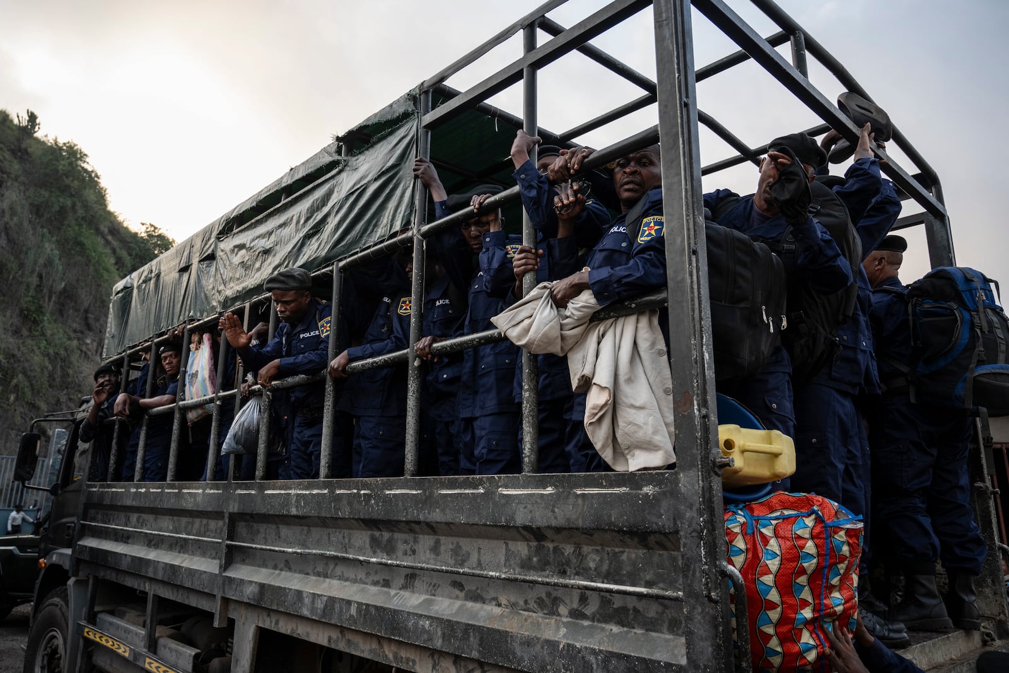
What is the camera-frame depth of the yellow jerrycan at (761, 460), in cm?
164.8
